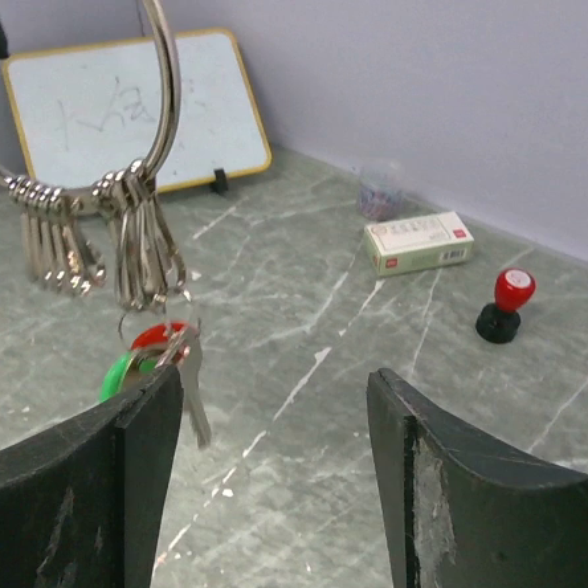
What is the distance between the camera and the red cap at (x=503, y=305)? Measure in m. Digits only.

0.502

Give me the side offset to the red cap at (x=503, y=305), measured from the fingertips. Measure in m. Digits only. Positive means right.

0.204

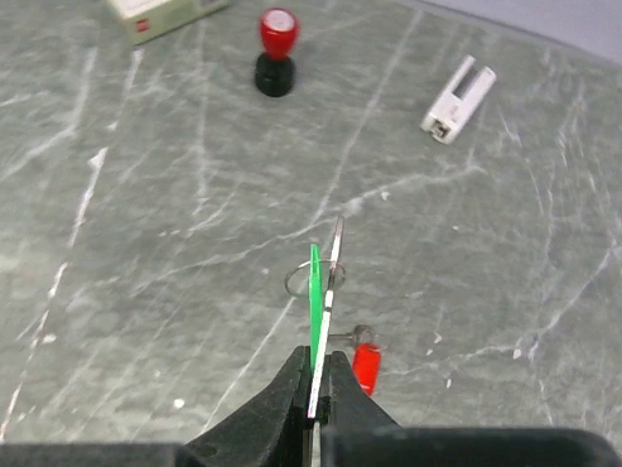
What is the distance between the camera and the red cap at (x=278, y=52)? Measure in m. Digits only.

0.444

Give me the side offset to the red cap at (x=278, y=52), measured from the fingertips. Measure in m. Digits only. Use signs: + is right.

-0.055

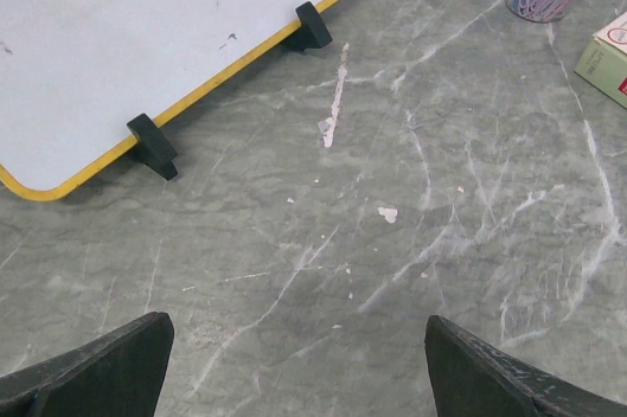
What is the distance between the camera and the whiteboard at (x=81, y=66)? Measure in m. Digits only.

0.267

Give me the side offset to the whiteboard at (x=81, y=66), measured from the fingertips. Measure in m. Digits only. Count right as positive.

-0.140

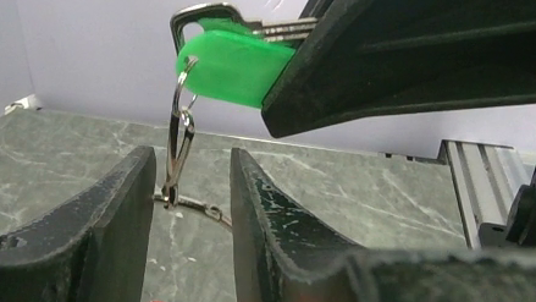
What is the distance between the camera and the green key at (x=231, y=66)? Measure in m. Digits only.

0.131

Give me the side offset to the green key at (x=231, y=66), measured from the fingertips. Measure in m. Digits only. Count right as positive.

0.004

